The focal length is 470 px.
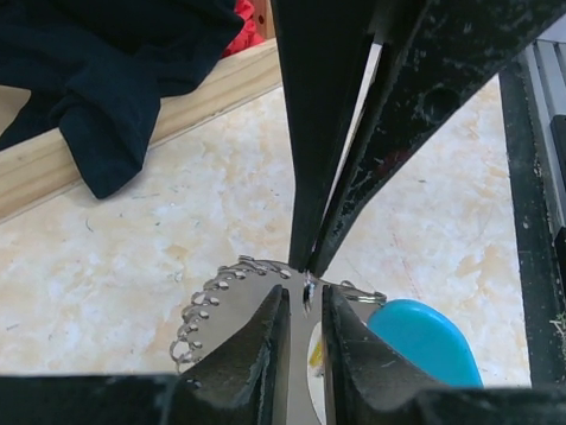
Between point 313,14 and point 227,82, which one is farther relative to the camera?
point 227,82

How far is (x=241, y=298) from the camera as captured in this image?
0.18m

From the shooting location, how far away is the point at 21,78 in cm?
42.6

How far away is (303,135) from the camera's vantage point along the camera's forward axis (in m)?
0.11

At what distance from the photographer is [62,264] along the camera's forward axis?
0.37m

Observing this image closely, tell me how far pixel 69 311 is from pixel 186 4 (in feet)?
0.96

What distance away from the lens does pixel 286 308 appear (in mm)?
127

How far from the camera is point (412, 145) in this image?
0.350ft

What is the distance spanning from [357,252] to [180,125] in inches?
9.21

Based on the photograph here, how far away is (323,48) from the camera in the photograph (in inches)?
3.69

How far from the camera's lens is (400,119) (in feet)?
0.33

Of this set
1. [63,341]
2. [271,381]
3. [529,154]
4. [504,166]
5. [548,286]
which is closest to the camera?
[271,381]

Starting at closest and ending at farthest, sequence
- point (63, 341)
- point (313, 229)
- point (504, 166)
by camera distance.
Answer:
point (313, 229)
point (63, 341)
point (504, 166)

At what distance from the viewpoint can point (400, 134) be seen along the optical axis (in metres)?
0.10

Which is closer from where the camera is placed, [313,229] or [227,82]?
[313,229]

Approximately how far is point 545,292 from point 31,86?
0.48 meters

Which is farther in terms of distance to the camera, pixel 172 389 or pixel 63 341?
pixel 63 341

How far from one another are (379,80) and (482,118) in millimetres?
480

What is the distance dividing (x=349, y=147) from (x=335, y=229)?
0.03 meters

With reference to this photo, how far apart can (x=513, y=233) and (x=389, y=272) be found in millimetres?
125

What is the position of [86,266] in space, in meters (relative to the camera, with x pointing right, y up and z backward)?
(-0.155, -0.043, -0.370)

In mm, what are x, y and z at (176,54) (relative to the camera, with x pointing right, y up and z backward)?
(-104, 155, -468)

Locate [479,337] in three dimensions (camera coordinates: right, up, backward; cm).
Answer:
(14.3, -9.0, -32.4)
